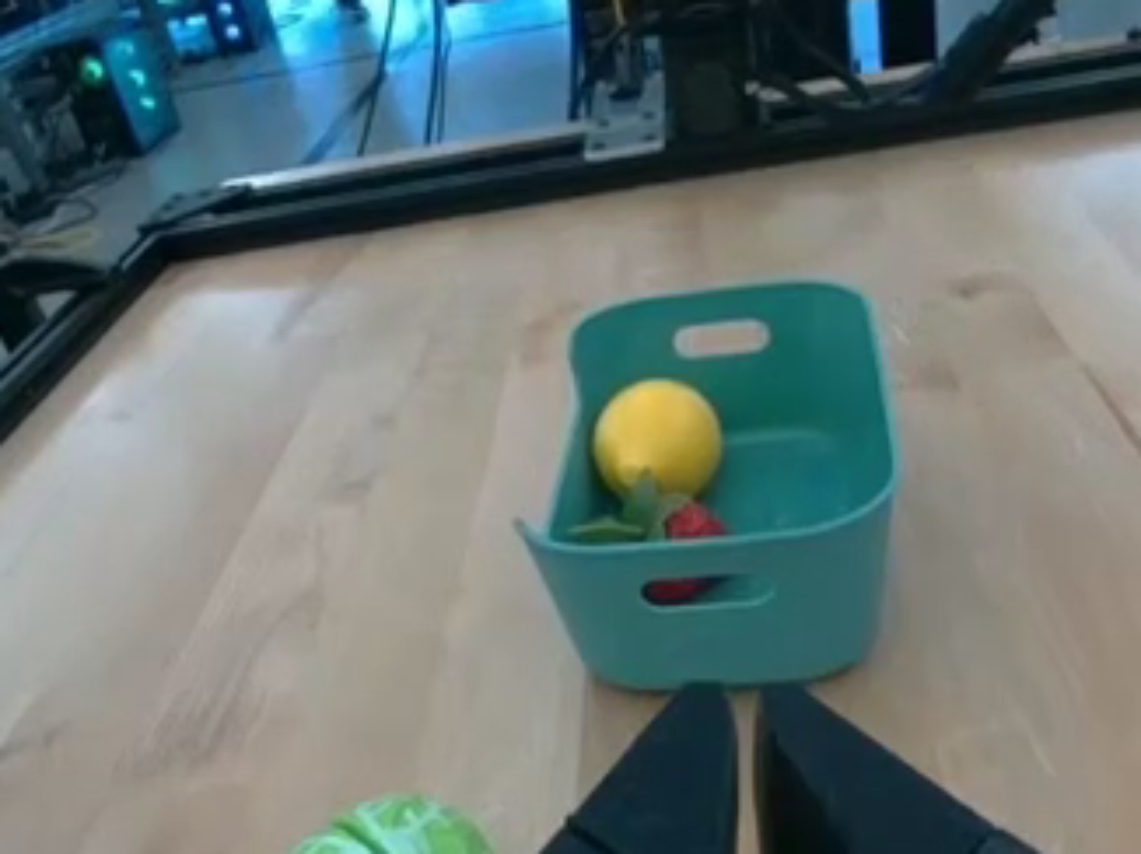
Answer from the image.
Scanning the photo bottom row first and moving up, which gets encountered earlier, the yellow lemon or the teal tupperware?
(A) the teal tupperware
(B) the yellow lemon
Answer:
(A) the teal tupperware
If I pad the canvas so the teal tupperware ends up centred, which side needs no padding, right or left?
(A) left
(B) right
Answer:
(A) left
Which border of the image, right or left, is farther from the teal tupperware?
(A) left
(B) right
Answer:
(A) left
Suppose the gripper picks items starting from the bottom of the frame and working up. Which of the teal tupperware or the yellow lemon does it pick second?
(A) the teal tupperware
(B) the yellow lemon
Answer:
(B) the yellow lemon
